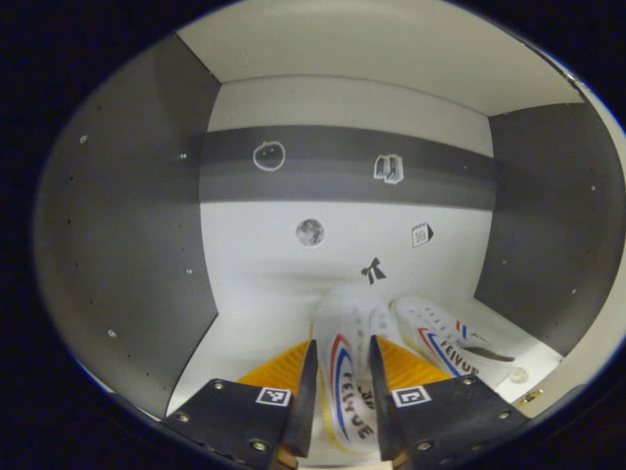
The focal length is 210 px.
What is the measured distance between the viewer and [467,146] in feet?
0.841

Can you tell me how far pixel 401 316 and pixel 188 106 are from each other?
1.490 ft

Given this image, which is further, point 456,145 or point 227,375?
point 456,145

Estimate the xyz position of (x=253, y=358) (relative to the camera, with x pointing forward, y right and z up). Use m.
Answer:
(0.231, -0.087, -0.190)

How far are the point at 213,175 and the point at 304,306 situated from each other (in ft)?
0.917

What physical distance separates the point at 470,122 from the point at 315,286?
43.8 centimetres

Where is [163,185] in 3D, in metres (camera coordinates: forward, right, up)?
(0.184, -0.170, 0.062)

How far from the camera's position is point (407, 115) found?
251 millimetres

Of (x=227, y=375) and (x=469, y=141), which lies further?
(x=469, y=141)

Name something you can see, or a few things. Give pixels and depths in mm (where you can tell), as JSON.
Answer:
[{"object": "white shoe", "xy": [346, 386]}, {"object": "shoe cabinet", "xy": [128, 248]}, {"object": "cabinet floor", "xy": [245, 332], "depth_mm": 287}]

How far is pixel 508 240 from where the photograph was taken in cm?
25.1

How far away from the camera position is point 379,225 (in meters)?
0.297

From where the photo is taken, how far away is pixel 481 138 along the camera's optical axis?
25.0 cm

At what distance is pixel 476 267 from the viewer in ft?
1.031

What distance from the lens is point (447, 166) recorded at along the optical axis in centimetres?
26.8

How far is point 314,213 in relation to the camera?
0.294 meters

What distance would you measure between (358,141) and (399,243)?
186 millimetres
